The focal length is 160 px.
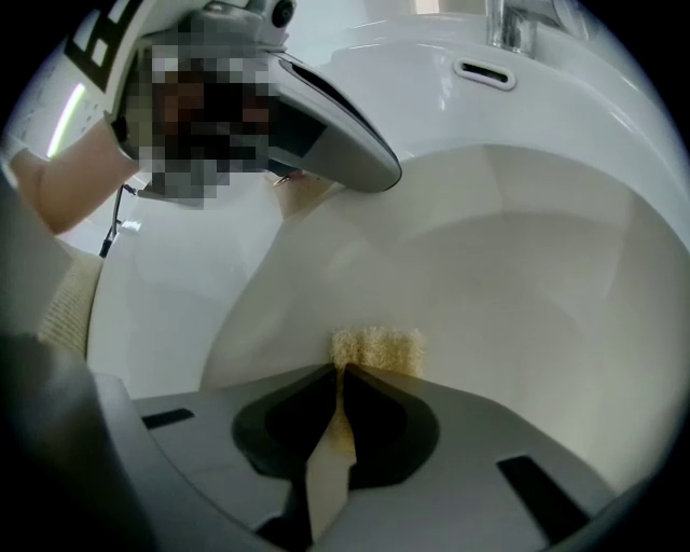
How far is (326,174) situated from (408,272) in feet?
0.273

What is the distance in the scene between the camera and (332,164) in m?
0.063

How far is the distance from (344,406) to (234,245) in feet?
0.604

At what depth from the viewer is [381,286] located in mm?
114

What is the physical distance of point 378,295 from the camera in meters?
0.113

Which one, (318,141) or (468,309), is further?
(468,309)

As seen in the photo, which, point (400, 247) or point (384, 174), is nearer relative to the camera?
point (384, 174)

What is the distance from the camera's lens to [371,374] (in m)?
0.090

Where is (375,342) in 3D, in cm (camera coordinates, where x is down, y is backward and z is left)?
(4.7, -12.0, -2.5)

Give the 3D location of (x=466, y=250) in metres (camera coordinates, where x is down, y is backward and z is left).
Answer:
(-0.022, -0.104, -0.091)

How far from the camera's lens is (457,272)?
107mm

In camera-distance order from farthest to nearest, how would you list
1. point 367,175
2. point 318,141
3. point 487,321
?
point 487,321
point 367,175
point 318,141

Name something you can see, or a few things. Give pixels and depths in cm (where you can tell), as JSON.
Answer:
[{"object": "pan", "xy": [518, 270]}, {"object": "nubby yellow sponge", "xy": [375, 348], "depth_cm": 11.8}]

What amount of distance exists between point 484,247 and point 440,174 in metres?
0.063

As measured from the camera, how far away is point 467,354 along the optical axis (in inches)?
3.70

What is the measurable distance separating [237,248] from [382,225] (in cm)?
14.7

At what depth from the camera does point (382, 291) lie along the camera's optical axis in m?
0.113

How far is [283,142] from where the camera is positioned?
48 mm
